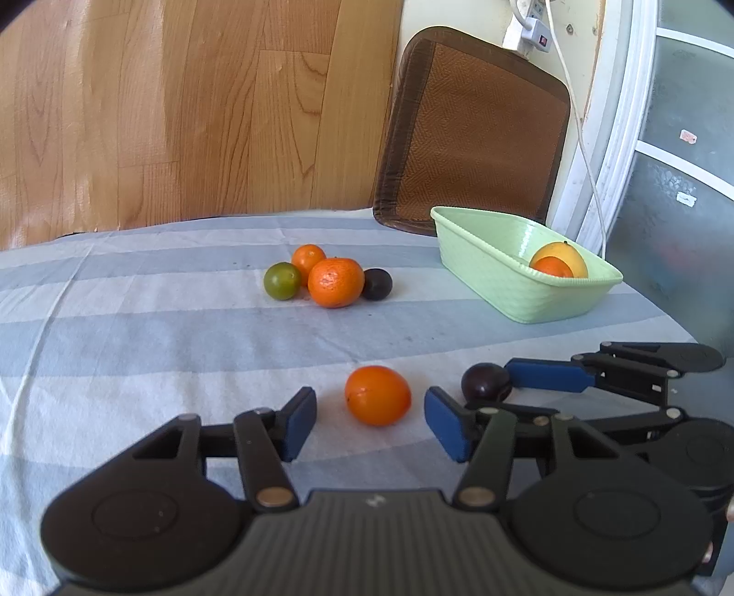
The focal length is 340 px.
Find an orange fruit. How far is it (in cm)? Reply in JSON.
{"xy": [378, 396], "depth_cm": 15.2}
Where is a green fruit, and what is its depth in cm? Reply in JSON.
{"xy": [281, 280], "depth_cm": 23.0}
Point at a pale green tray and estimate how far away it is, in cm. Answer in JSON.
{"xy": [487, 249], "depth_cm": 25.8}
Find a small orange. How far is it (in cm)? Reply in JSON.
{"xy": [307, 255], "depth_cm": 24.8}
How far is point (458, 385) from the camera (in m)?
0.198
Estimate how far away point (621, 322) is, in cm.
31.9
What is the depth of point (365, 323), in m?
0.235
